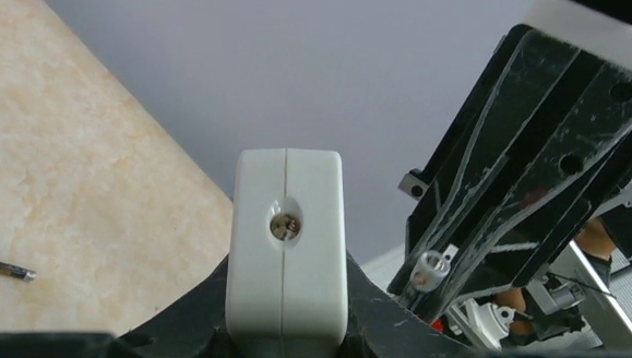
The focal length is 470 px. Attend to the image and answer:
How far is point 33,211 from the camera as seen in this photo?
1.592ft

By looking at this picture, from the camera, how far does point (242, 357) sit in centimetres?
9.1

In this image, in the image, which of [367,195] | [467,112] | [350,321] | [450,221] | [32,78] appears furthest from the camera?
[367,195]

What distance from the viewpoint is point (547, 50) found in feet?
0.638

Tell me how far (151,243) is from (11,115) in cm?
22.5

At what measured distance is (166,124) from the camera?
0.845 metres

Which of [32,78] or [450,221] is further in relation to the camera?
[32,78]

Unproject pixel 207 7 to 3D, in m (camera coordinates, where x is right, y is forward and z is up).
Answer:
(-0.173, 0.751, 0.274)

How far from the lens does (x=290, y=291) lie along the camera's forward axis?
0.255 ft

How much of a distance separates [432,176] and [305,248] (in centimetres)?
17.7

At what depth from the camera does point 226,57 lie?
30.79 inches

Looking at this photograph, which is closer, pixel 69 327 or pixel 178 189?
pixel 69 327

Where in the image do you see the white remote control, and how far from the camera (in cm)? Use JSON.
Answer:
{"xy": [287, 246], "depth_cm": 8.0}

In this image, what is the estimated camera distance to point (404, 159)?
823 millimetres

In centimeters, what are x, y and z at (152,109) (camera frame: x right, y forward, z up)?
(-29.5, 83.5, 12.4)

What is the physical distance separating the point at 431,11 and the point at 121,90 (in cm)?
49.5

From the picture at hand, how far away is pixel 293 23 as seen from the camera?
747mm

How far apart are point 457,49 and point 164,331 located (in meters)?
0.736
